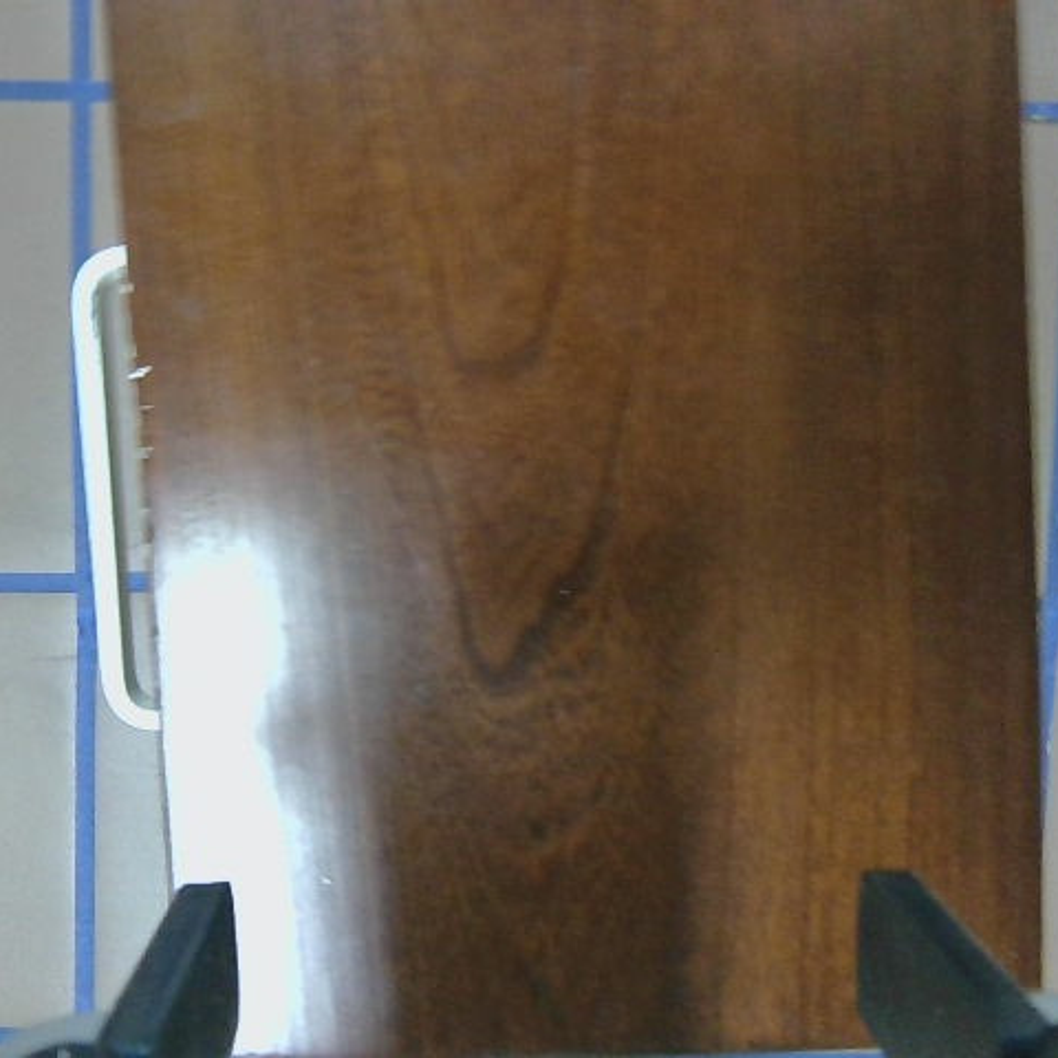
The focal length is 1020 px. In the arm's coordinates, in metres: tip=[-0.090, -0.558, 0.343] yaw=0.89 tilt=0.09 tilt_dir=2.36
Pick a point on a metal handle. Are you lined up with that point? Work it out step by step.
Metal handle: at (104, 274)
Where the gripper would land: (502, 713)
Error right in the image ≈ -0.140 m
Error up in the image ≈ 0.152 m
Image right, in the arm's axes = (cos(yaw), sin(yaw)) = (cos(0.89), sin(0.89)) = (0.629, 0.777)
Image up, in the arm's axes = (-sin(yaw), cos(yaw)) = (-0.777, 0.629)
Move = error right · image right + error up · image up = -0.140 · (0.629, 0.777) + 0.152 · (-0.777, 0.629) = (-0.206, -0.013) m
Goal = tip + move = (-0.090, -0.558) + (-0.206, -0.013) = (-0.296, -0.571) m
Distance to move = √((-0.206)² + (-0.013)²) = 0.206 m
Lined up (within 0.02 m)? 0.206 ≥ 0.02, so no
